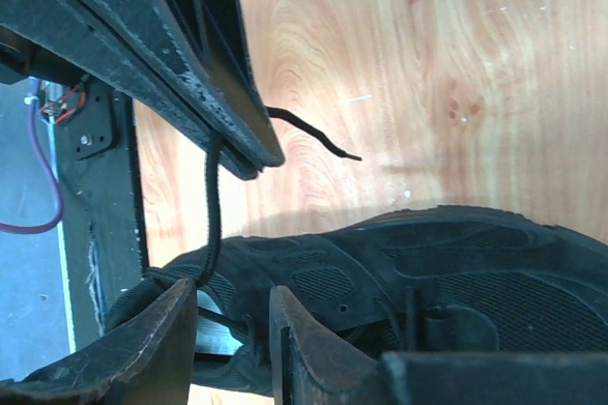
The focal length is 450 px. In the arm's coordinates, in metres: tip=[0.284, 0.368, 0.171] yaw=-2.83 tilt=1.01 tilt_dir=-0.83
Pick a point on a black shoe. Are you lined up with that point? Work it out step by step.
Black shoe: pixel (453, 277)
Where the gripper would land if lowered straight down: (331, 274)
Offset right in the picture ≈ 0.054 m
Offset up in the picture ≈ 0.001 m
Picture right, in the arm's axes = (cos(yaw), sin(yaw)) = (cos(-2.83), sin(-2.83)) = (-0.952, -0.307)
Picture up, in the arm's axes = (-sin(yaw), cos(yaw)) = (0.307, -0.952)
Move = offset right * picture right + offset up * picture up = 0.054 * (-0.952, -0.307) + 0.001 * (0.307, -0.952) = (-0.051, -0.018) m
Target = tip + move = (0.284, 0.368) + (-0.051, -0.018) = (0.233, 0.350) m
Distance to move = sqrt((-0.051)^2 + (-0.018)^2) = 0.054 m
Lined up (within 0.02 m)? 0.054 >= 0.02, so no
